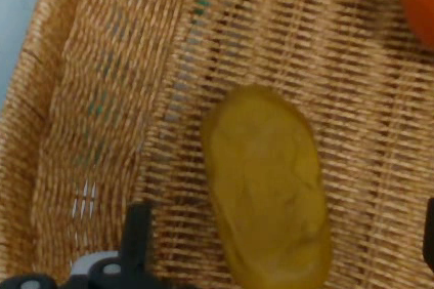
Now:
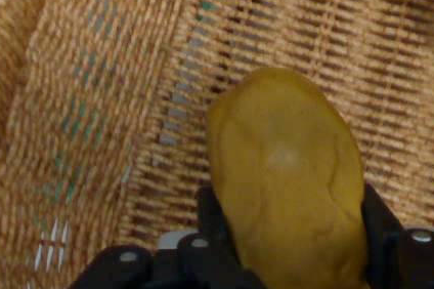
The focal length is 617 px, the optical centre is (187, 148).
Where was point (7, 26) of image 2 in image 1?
[49, 36]
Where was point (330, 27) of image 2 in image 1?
[297, 26]
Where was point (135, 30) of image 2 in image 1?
[143, 33]
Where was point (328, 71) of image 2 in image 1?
[296, 60]
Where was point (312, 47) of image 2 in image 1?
[283, 42]
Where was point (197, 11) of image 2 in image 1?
[191, 17]
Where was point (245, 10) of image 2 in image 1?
[230, 15]
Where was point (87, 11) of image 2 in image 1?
[106, 21]
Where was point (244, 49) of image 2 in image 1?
[229, 45]
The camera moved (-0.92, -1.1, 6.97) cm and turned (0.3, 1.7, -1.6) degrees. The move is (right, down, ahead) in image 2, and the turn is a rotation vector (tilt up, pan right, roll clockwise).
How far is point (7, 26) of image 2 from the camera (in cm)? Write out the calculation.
Match in image 1: (49, 36)
Lens distortion: small
Corrected for the turn = (49, 36) rotated by (-0.3, -1.7, 1.6) degrees = (33, 34)
Parallax in x = 33 − 7 = 26 px
Pixels from centre = 33 − 187 = -154 px
Depth = (focal length × move right − pixels from centre × move ahead) / parallax = (617 × (-0.92) − (-154) × 6.97) / 26 = (-567.64 − (-1073.38)) / 26 = 505.74 / 26 = 19.5 cm
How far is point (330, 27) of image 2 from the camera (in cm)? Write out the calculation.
Match in image 1: (297, 26)
Lens distortion: small
Corrected for the turn = (297, 26) rotated by (-0.3, -1.7, 1.6) degrees = (281, 33)
Parallax in x = 281 − 330 = -49 px
Pixels from centre = 281 − 187 = 94 px
Depth = (focal length × move right − pixels from centre × move ahead) / parallax = (617 × (-0.92) − 94 × 6.97) / (-49) = (-567.64 − 655.18) / (-49) = -1222.82 / (-49) = 25.0 cm
